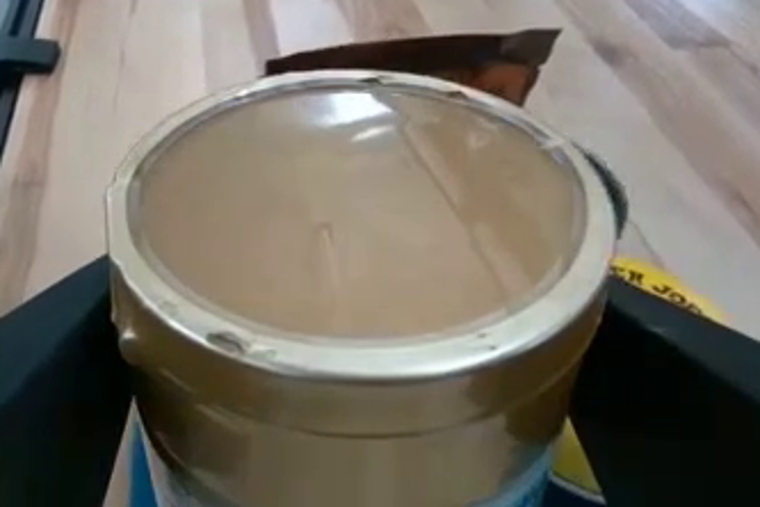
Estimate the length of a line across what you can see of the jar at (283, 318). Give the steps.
True size ≈ 5.2 cm
Opposite edges: (112, 318), (599, 318)
Size in pixels = 599 − 112 = 487 px
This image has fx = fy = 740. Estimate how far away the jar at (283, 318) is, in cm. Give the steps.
Distance = focal length × true size ÷ size in pixels = 740 × 5.2 ÷ 487 = 7.9 cm
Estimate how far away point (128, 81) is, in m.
0.402
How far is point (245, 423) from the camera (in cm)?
7.2
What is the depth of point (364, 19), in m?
0.453
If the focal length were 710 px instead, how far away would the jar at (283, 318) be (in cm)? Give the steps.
Distance = focal length × true size ÷ size in pixels = 710 × 5.2 ÷ 487 = 7.6 cm
